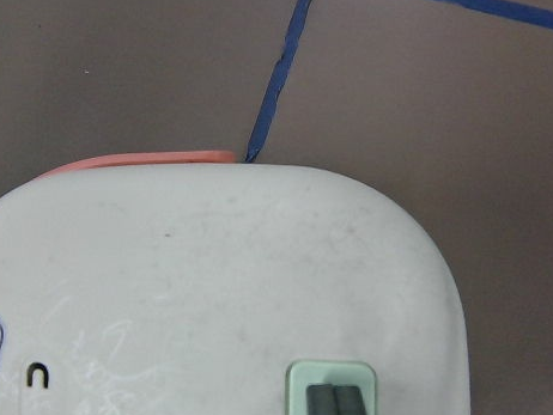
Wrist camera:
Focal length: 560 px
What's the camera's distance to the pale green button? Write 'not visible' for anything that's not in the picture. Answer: 15.5cm
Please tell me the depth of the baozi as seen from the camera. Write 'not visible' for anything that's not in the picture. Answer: not visible
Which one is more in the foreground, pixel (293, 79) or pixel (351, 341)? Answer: pixel (351, 341)
